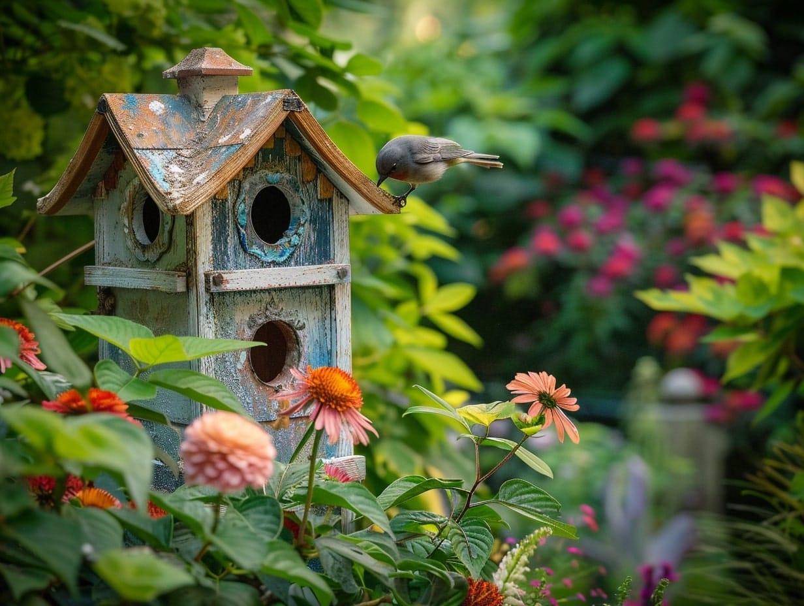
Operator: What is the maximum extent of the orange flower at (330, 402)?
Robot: The longest visible dimension of the orange flower at (330, 402) is 8.6 centimeters.
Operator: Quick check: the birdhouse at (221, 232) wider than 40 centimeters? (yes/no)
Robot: No.
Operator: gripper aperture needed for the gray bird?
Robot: The span of the gray bird from edge to edge is 4.8 centimeters.
